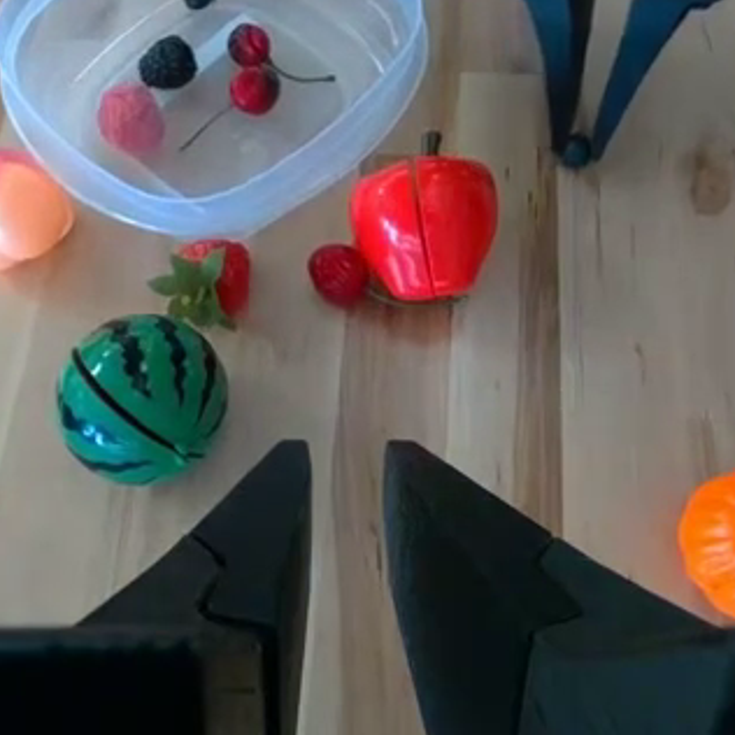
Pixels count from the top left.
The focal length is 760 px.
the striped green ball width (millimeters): 55
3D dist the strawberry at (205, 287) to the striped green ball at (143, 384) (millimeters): 64
